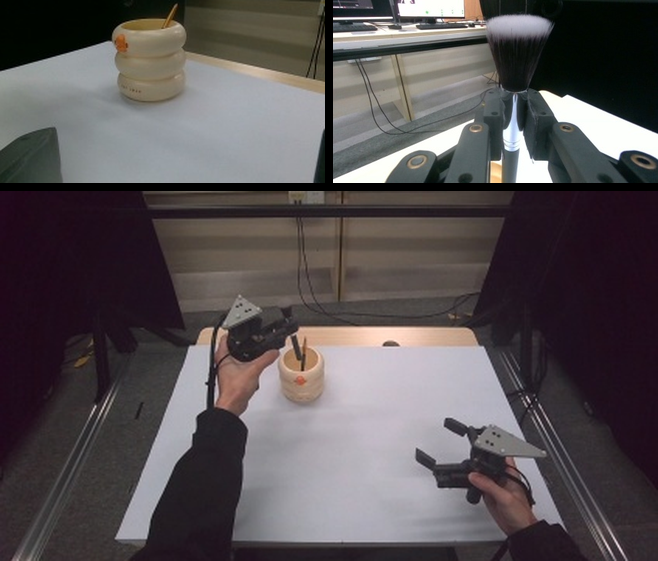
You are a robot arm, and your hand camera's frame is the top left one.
How wide is the cup at x=149, y=59 where the fingers would close on it? [centimeters] A rough figure will do. Reply in plain English. -> Somewhere near 10cm.
What is the distance between the camera and the cup at x=149, y=59? [centimeters] A rough figure will do. Reply in plain English. -> It's about 35cm away.
